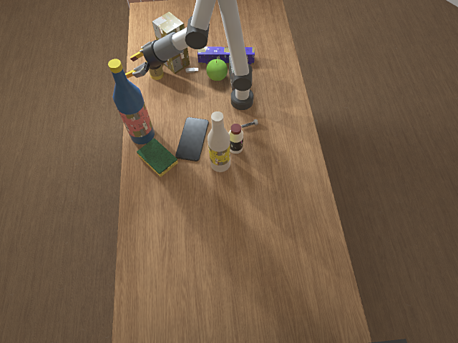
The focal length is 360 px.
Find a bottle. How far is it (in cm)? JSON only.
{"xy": [236, 138], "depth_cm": 101.9}
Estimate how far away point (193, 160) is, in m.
1.071
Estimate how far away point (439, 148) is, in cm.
206.7
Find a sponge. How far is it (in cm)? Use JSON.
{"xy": [157, 157], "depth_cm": 105.6}
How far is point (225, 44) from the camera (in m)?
1.310
